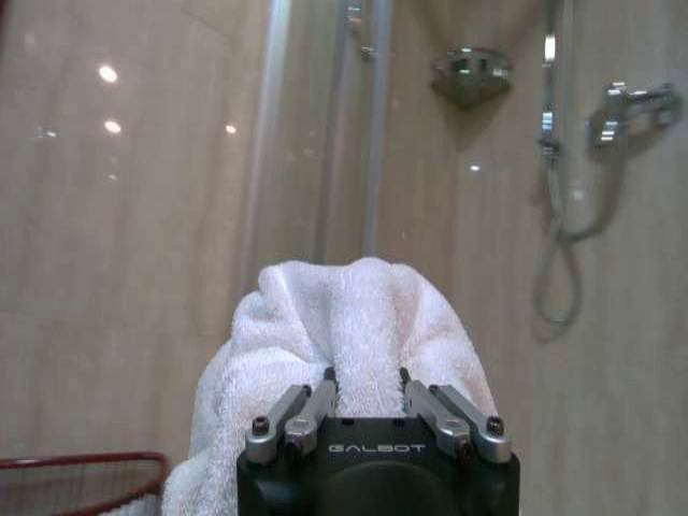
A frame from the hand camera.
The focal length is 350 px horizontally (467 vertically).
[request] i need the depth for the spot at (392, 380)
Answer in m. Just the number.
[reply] 0.19
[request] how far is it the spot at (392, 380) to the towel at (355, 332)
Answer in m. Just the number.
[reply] 0.03
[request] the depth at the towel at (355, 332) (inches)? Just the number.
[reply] 8
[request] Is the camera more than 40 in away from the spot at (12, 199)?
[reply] No
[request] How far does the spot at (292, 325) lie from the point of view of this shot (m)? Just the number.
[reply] 0.23
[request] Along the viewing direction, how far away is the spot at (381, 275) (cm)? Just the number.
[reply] 23
